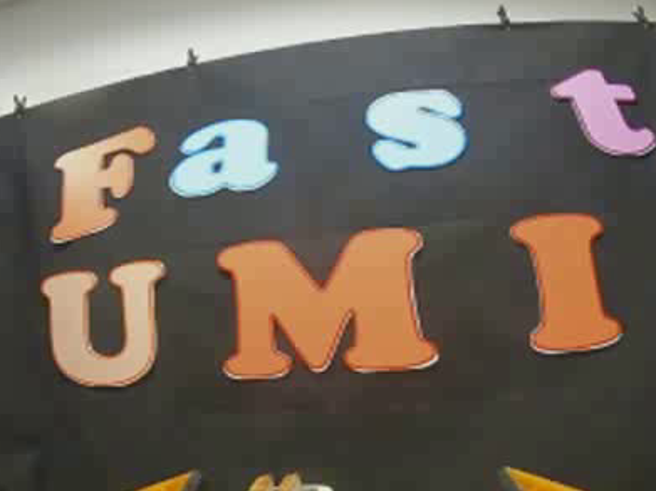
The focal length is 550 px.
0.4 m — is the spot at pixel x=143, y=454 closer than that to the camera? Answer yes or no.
No
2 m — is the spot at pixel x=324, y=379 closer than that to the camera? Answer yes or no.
Yes
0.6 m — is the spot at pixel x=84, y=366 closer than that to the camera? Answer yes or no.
No
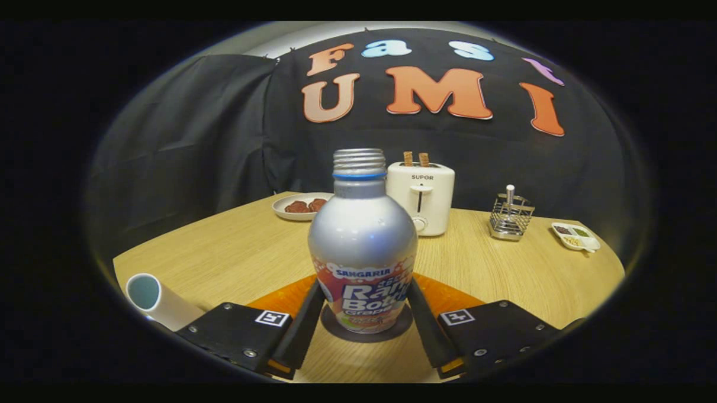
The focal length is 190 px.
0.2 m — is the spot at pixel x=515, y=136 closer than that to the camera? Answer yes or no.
No
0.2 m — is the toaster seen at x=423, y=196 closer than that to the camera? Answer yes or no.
No
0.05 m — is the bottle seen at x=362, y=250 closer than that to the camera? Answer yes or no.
No
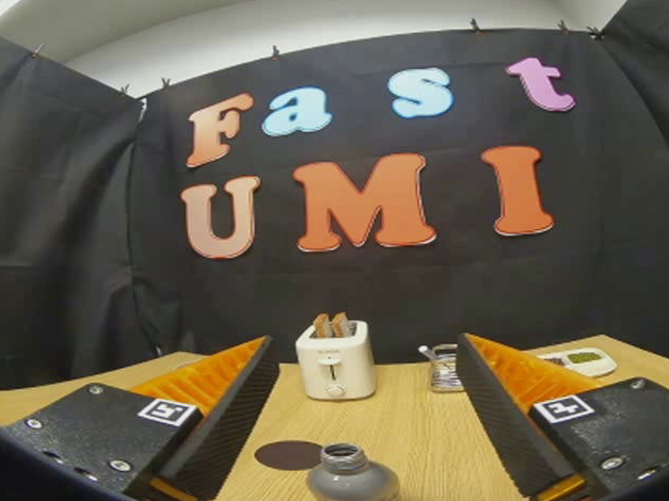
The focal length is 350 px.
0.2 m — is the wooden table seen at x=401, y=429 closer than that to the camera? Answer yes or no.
No
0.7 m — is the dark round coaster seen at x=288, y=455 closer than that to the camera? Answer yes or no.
Yes
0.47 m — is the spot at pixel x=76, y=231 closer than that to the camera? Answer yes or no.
No
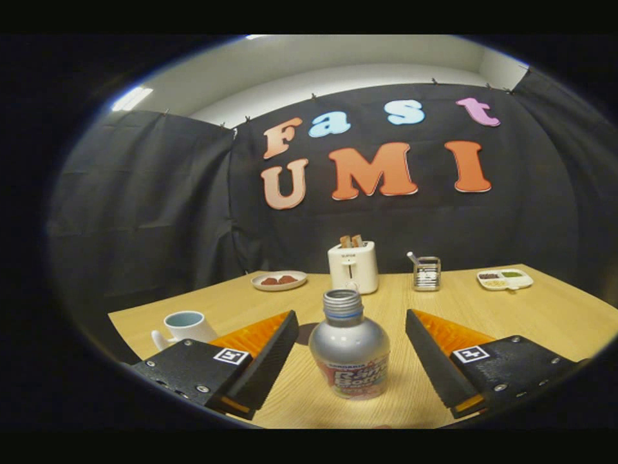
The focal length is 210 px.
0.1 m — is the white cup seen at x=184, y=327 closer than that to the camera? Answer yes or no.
No
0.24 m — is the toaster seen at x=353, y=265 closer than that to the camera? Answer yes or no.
No
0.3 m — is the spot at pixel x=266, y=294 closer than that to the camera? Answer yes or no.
No
